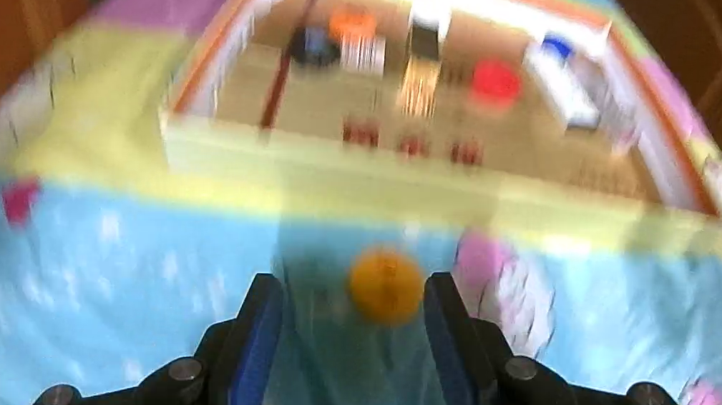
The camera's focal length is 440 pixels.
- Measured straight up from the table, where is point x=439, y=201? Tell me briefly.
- Its height is 1.7 centimeters.
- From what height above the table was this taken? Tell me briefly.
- The camera is at 15.5 centimeters.
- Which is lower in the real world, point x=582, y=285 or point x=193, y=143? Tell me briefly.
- Point x=582, y=285 is lower.
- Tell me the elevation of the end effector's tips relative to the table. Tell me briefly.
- The tips are 3.4 centimeters up.
